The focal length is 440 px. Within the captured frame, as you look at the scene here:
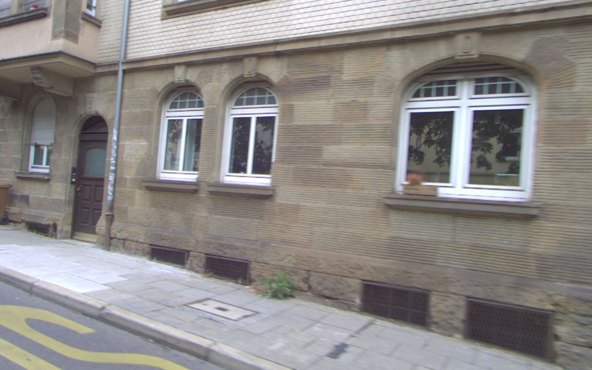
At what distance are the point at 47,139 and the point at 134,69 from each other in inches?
125

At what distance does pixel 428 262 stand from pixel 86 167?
7.21 m

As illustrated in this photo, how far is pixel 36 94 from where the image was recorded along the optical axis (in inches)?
379

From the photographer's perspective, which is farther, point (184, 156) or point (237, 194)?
point (184, 156)

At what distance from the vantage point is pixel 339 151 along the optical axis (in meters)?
6.31

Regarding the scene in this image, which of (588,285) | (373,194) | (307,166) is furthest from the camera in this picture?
(307,166)

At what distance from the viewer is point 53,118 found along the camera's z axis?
961 centimetres

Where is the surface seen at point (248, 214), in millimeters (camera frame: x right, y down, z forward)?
(-768, 454, 6909)

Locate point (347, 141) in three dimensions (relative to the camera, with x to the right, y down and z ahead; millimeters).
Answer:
(712, -598, 6279)

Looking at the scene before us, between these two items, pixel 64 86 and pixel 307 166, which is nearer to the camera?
pixel 307 166

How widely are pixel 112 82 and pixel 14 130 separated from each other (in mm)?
3374

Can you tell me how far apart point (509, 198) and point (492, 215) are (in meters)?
0.36

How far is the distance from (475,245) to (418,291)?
0.88 m

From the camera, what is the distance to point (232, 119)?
7.44 meters

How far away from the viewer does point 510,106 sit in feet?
18.6

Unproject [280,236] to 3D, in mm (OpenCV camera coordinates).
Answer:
(-245, 753, 6606)

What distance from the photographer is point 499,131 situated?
31.5 feet

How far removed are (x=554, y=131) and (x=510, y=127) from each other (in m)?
4.61

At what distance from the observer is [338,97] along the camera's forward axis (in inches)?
252

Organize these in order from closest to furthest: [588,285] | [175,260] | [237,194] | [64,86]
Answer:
1. [588,285]
2. [237,194]
3. [175,260]
4. [64,86]

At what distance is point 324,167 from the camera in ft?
21.0

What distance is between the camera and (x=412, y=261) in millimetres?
5760

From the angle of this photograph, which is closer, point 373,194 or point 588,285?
point 588,285
